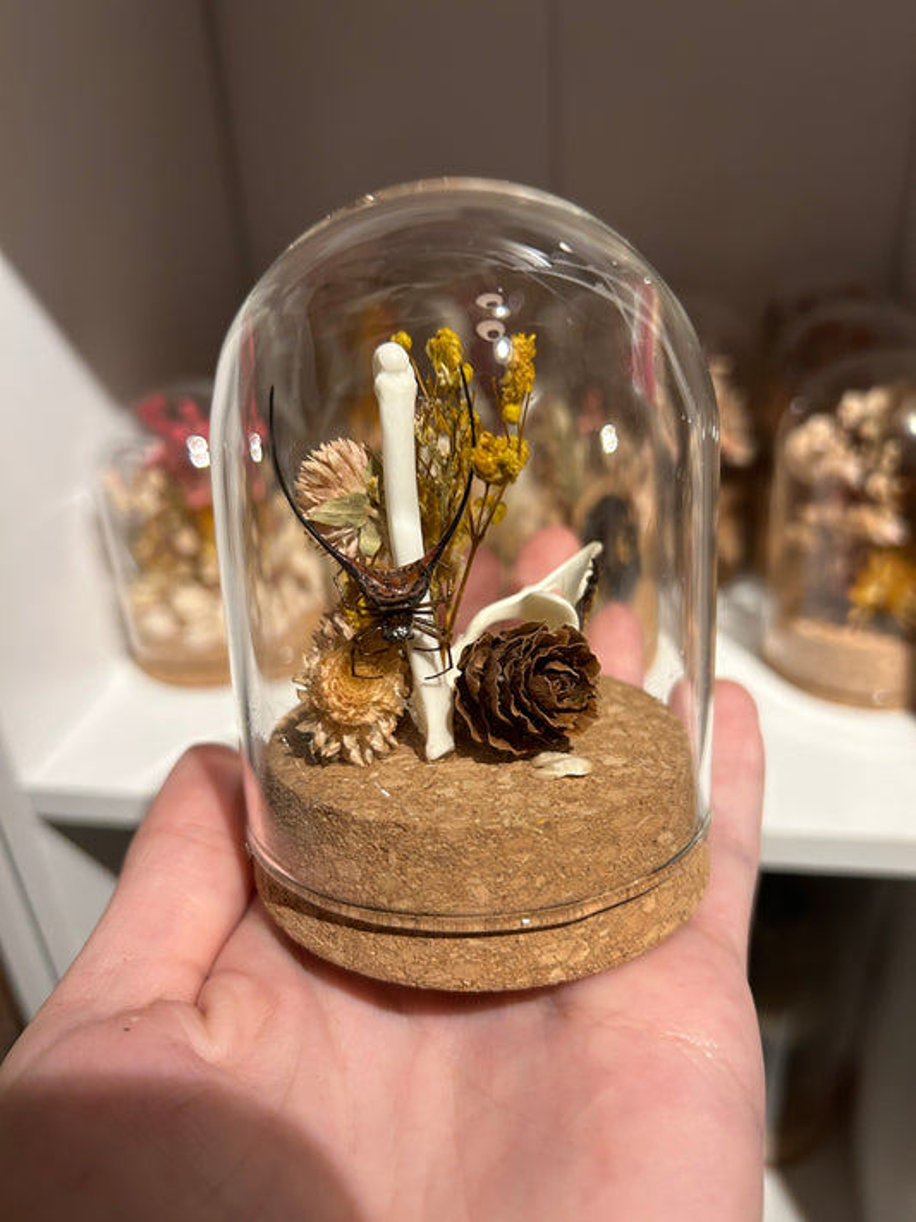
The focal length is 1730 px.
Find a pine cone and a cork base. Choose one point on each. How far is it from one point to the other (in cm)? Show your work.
Pine cone: pixel (526, 688), depth ≈ 23.2 cm
Cork base: pixel (497, 947), depth ≈ 22.8 cm
Gap in the image plane ≈ 3.4 cm
Depth gap = 23.2 - 22.8 = 0.4 cm
Total distance = √(gap in the image plane² + depth gap²) = √(3.4² + 0.4²) = 3.4 cm
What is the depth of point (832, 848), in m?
0.296
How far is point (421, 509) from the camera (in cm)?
24.4
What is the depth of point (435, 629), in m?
0.244
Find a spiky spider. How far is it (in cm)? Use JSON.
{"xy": [389, 585], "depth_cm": 23.6}
